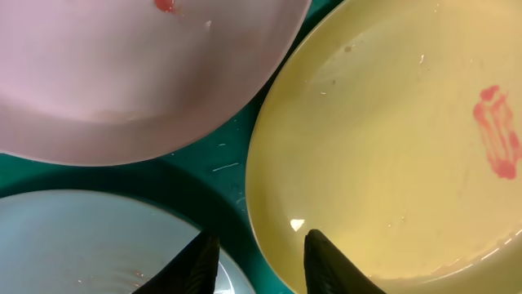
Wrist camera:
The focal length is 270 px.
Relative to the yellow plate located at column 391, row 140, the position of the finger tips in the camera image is lower.
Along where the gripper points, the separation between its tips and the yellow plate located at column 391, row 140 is 5.1 centimeters.
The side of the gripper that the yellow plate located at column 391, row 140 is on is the right.
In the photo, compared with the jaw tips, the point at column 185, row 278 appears lower.
